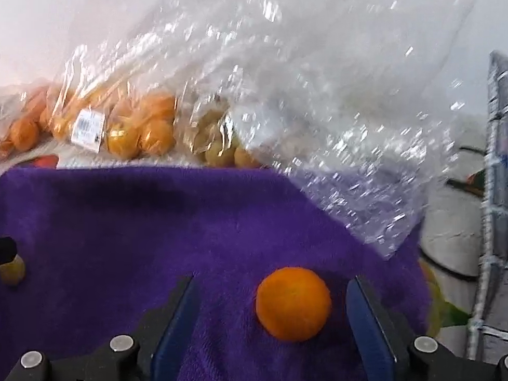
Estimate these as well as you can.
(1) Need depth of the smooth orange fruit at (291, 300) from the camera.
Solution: about 15 cm
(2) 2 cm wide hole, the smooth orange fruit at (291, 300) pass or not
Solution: no
